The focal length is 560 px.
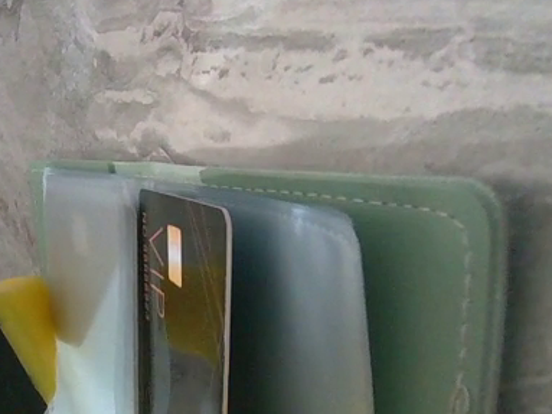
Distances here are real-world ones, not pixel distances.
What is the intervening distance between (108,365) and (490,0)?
118 mm

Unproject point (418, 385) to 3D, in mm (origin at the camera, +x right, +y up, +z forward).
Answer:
(19, -24, 77)

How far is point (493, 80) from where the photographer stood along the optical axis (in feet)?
0.239

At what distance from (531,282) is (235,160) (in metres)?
0.059

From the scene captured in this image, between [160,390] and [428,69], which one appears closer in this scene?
[428,69]

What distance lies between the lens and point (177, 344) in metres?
0.107

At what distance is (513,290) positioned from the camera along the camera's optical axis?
2.79 inches

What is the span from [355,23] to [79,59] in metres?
0.104

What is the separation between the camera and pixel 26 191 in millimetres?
205

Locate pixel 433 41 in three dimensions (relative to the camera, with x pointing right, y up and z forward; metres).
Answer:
(0.020, 0.022, 0.079)

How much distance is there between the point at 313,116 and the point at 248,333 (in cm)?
3.9

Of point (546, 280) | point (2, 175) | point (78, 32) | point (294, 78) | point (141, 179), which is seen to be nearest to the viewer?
point (546, 280)

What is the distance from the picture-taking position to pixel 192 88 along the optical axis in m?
0.121

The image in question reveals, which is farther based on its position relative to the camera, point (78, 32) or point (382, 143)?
point (78, 32)

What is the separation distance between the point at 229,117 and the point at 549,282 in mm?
65

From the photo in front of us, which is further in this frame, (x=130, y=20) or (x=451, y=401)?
(x=130, y=20)

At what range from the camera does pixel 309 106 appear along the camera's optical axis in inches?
3.77

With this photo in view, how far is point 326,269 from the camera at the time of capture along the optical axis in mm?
83

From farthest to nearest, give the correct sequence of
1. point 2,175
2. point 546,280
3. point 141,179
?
point 2,175
point 141,179
point 546,280

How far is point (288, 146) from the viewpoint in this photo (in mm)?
99

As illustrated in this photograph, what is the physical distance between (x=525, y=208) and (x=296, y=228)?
3.2 cm

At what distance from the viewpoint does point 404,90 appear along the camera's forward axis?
3.23 inches

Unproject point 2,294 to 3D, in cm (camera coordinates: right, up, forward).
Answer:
(-7.1, -2.3, 13.8)
